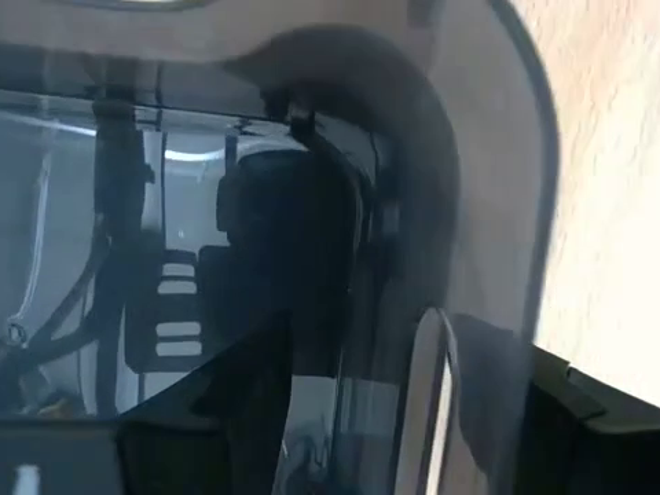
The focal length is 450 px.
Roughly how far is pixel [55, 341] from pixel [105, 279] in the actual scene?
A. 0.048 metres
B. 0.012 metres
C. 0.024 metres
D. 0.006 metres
C
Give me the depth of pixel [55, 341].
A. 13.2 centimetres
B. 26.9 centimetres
A
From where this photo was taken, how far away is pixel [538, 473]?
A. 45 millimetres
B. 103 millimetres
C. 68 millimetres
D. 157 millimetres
C
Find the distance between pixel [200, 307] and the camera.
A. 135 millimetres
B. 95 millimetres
A
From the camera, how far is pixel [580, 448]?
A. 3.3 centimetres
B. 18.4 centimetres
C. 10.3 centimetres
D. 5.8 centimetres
D
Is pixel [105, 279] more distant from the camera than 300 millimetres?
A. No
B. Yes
A
